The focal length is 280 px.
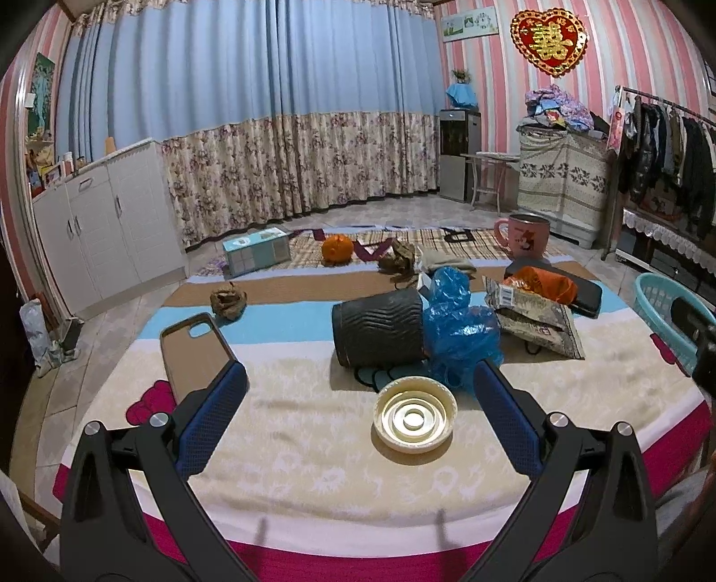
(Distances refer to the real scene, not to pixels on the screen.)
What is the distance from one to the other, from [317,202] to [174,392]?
98.75 inches

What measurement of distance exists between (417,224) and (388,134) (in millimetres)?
1202

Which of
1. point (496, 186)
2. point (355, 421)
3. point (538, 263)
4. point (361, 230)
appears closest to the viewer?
point (355, 421)

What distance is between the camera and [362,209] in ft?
8.500

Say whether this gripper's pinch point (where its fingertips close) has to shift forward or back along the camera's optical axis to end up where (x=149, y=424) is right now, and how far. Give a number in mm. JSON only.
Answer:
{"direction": "back", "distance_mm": 75}

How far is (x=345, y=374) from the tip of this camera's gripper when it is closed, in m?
0.117

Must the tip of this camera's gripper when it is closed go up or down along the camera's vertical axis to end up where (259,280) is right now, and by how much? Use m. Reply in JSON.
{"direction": "up", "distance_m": 0.041}

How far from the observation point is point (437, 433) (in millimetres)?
176

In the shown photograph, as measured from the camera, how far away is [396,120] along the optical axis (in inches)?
99.33

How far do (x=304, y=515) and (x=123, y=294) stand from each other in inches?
76.17

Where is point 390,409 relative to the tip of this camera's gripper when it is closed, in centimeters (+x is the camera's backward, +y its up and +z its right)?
(-6.7, -6.1, 2.6)

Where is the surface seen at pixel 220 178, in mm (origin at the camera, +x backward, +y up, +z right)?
(-1969, 879, -1133)

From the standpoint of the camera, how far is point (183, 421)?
6.3 centimetres

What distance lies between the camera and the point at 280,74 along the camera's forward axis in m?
1.785

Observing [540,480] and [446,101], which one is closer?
[540,480]

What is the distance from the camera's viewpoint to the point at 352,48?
6.406 feet

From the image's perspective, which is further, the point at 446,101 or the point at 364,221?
the point at 446,101

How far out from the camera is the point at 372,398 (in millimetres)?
214

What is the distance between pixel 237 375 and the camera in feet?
0.313

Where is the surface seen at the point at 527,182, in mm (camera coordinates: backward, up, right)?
(-1889, 858, 1426)

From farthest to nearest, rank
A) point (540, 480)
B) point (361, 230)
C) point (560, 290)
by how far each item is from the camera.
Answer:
point (361, 230) > point (560, 290) > point (540, 480)

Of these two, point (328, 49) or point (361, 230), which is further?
point (328, 49)

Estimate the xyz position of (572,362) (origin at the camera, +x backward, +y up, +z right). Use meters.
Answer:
(-0.209, -0.078, 0.216)

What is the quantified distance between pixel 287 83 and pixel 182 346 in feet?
7.990

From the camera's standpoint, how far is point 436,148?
2843 mm

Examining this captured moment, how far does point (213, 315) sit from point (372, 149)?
8.778 feet

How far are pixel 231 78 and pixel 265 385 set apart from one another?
2432 millimetres
